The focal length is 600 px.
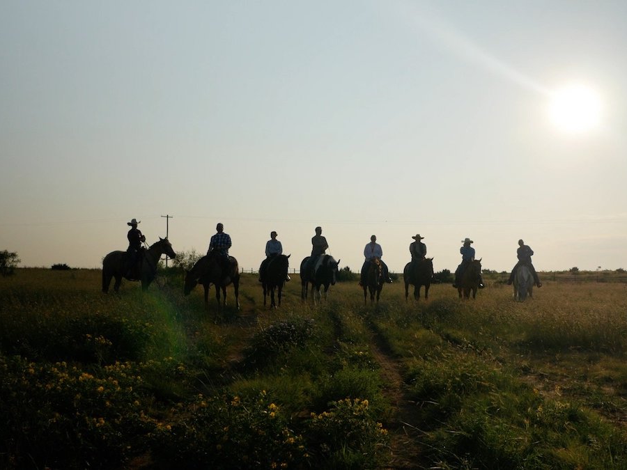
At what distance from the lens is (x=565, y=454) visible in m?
5.26

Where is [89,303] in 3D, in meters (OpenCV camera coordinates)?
(-5.25, 1.61, 14.37)

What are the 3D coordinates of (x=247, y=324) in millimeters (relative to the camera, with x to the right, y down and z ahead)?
(-1725, 2350, 15935)

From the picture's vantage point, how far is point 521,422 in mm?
6371

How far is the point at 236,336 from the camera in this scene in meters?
13.4

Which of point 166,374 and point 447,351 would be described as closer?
point 166,374

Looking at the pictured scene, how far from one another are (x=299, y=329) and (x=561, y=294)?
1903 centimetres

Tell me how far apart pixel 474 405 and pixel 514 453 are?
1598 mm

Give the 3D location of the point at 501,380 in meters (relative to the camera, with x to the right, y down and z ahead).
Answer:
(2.56, 1.99, 8.12)

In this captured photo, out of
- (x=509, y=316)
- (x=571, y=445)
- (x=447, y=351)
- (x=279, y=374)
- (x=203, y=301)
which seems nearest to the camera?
(x=571, y=445)

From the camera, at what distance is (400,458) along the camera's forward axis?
231 inches

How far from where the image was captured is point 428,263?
23.0 m

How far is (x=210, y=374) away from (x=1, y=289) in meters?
12.2

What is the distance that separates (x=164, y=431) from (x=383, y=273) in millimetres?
17080

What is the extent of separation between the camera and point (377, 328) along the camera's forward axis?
1476cm

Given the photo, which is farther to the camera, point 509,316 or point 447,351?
point 509,316

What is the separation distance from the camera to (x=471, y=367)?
335 inches

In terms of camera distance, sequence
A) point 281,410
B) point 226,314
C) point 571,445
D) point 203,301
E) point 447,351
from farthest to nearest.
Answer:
point 203,301
point 226,314
point 447,351
point 281,410
point 571,445

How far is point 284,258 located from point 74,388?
14.3 m

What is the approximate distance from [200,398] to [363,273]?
15.6 metres

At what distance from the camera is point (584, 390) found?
8.37 m

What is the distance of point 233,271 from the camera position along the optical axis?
20.0 meters

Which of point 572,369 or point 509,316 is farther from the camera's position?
point 509,316
